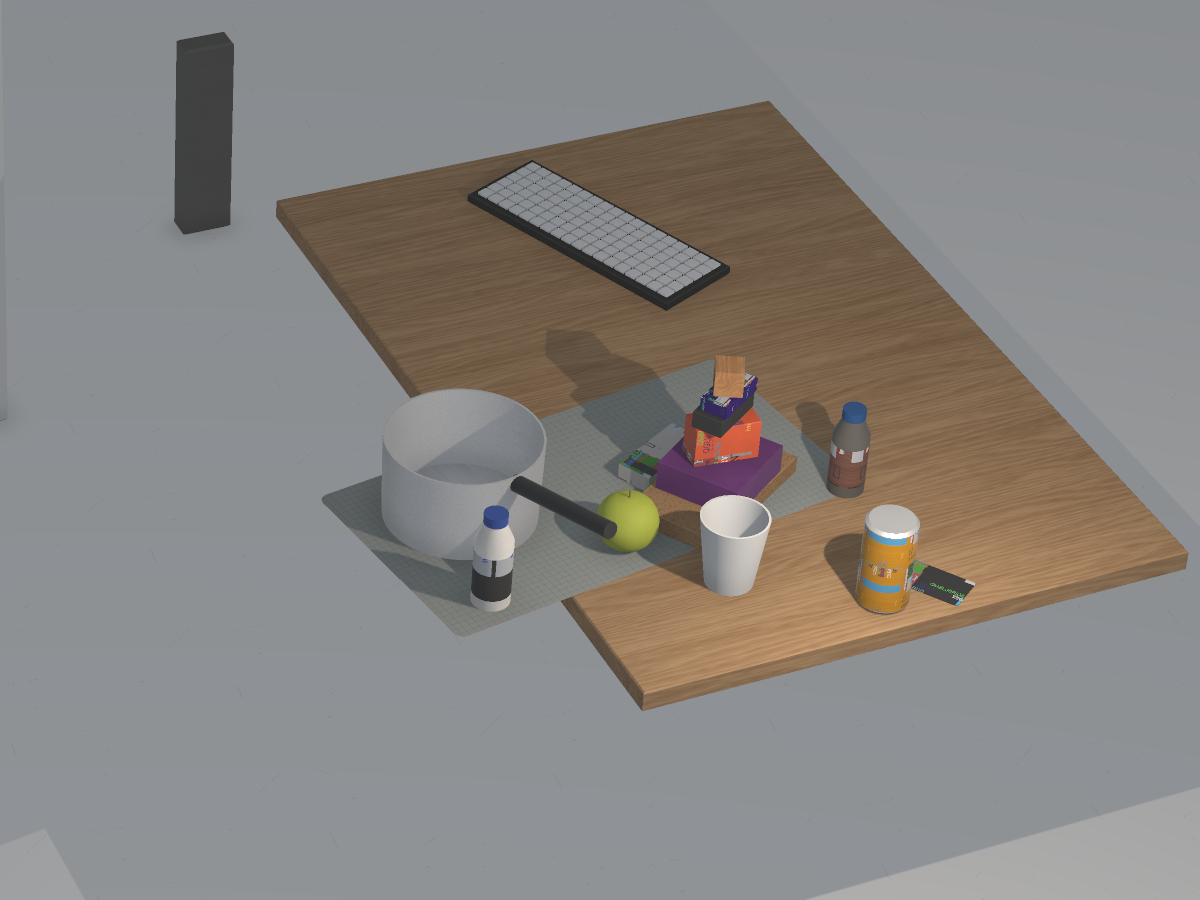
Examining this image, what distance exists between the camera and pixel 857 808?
6077mm

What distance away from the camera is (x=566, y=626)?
6360 mm

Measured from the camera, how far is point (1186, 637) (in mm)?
6440

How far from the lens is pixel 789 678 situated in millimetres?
6298

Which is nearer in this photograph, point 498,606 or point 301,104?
point 498,606

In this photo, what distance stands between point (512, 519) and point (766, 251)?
2.530ft

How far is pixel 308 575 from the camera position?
6415 millimetres

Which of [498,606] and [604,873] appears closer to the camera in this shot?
[498,606]

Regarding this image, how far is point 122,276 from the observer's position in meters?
7.008

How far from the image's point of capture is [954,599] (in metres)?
5.264

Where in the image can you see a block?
(729,376)

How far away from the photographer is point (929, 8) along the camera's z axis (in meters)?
7.875

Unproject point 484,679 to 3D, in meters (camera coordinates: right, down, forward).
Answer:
(-0.167, 0.331, 6.249)

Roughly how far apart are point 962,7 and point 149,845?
2.706 metres

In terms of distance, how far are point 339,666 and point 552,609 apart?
0.345 metres

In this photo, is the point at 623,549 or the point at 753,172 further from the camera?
the point at 753,172

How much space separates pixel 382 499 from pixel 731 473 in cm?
43.0

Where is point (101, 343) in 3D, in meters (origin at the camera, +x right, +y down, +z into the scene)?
(-0.788, -0.168, 6.854)
